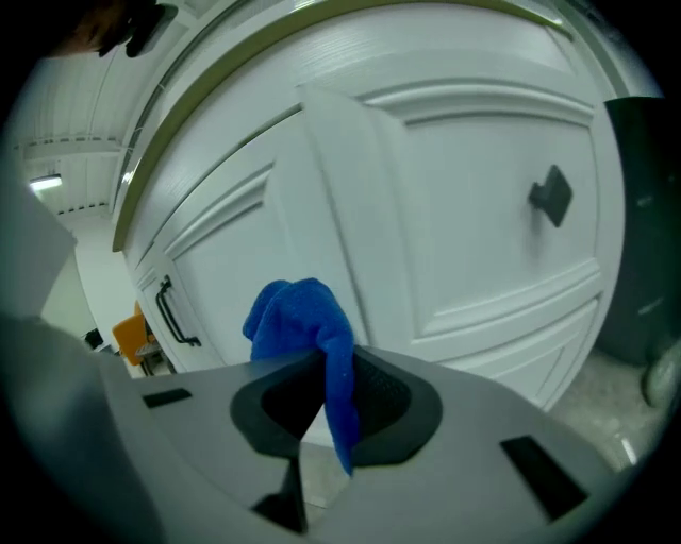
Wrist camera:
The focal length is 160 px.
1. Estimate the true distance between the surface at x=314, y=321 and the blue cloth at x=304, y=329.
Taking depth into account, the surface at x=314, y=321 and the blue cloth at x=304, y=329 are 0.9 centimetres apart.
2. Is the surface at x=314, y=321 nearer to the point the photo was taken from than the surface at x=376, y=360?
nope
3. Tell me the distance between the camera and the blue cloth at x=304, y=329.
By my estimate, the blue cloth at x=304, y=329 is 9.8 centimetres from the camera.
4. How far from the camera would you say the surface at x=328, y=180 is?
The surface at x=328, y=180 lies at roughly 9.5 centimetres from the camera.
